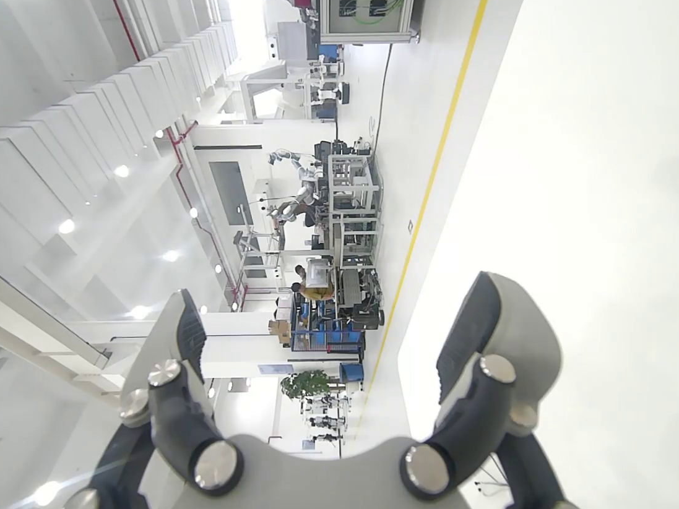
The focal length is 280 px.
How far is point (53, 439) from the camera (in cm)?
408.2
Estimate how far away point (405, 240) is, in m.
3.159
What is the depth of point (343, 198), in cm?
457.3
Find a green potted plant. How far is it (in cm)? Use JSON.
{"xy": [304, 384], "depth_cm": 612.4}
